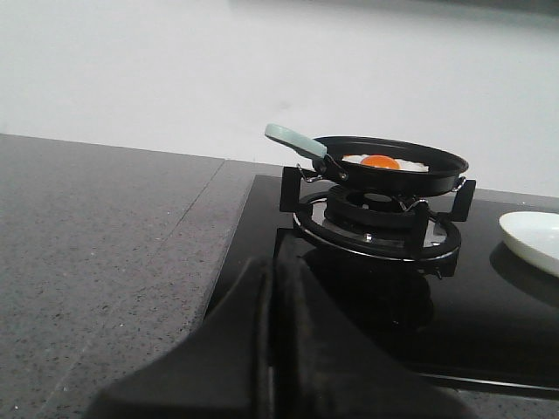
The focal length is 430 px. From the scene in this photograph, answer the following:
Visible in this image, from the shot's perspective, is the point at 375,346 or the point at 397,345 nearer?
the point at 375,346

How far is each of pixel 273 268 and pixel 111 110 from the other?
0.684 meters

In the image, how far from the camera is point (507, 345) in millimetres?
291

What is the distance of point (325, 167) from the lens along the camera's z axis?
1.350ft

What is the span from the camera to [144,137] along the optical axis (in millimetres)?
737

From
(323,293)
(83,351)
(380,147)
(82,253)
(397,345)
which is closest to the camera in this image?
(323,293)

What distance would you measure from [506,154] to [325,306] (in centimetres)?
73.5

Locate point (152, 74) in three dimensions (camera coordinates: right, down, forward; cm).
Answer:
(-20.9, -18.9, 70.4)

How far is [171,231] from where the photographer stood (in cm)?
42.3

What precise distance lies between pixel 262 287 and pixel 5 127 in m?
0.798

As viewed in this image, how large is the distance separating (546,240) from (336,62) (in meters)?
0.392

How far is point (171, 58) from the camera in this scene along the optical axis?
0.696m

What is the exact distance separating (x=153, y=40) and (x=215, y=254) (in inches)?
17.63

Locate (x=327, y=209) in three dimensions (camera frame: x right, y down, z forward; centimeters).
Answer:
(5.2, 2.2, 46.6)

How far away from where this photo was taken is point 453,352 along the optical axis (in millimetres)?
278

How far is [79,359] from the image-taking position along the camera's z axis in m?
0.241

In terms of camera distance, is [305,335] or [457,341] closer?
[305,335]

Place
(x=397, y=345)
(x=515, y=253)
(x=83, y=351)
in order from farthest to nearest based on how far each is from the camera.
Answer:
(x=515, y=253) > (x=397, y=345) > (x=83, y=351)

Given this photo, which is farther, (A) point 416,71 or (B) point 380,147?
(A) point 416,71

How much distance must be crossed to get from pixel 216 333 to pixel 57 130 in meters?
0.767

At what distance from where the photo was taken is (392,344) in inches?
10.97

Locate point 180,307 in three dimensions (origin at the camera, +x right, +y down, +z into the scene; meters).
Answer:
(-0.070, 0.082, 0.299)

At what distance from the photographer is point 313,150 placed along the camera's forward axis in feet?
1.206
